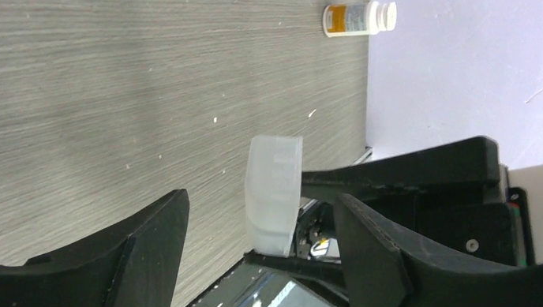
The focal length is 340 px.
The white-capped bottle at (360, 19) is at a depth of 523 millimeters.
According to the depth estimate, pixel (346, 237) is 124 millimeters from the camera.
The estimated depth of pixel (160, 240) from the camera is 108 millimeters.
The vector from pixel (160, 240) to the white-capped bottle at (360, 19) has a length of 506 millimeters.
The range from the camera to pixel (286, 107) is 493 millimeters.
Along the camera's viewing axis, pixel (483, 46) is 678 millimeters out.
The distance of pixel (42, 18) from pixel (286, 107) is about 325 millimeters.
